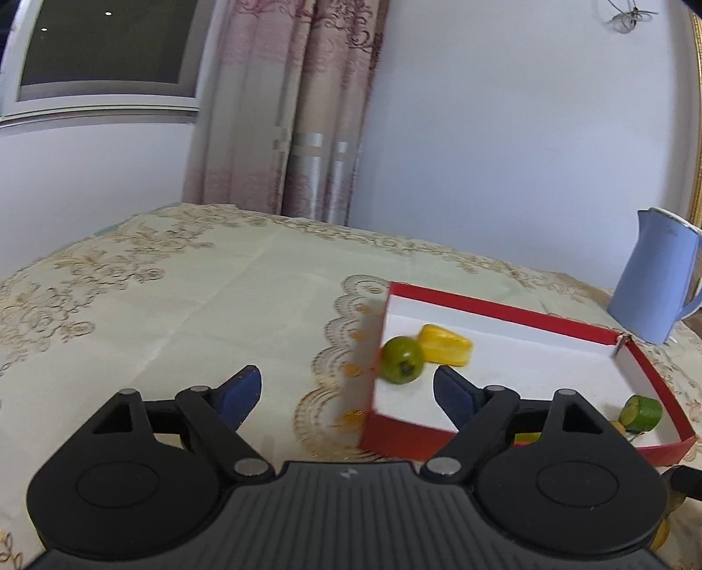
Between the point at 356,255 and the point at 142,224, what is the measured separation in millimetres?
362

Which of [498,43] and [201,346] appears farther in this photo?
[498,43]

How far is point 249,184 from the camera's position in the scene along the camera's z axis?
2.542ft

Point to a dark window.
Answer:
[105,44]

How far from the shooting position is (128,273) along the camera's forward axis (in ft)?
1.009

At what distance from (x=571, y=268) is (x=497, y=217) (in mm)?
338

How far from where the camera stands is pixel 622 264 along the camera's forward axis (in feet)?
2.864

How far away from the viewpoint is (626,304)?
1.434 feet

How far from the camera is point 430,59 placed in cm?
99.8

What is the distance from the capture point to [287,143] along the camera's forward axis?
0.808m

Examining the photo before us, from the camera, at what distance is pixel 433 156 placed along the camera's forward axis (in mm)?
1122

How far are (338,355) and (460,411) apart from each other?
16.1 cm

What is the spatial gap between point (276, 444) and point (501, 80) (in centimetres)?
126.1

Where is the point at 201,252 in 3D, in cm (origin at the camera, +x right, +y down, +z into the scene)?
(-19.3, -5.2, 39.9)

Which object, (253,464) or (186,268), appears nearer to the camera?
(253,464)

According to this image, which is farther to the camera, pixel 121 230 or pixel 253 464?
pixel 121 230

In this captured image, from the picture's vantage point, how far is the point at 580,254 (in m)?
0.955

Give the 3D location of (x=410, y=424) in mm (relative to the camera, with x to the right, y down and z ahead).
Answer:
(32, 69, 160)
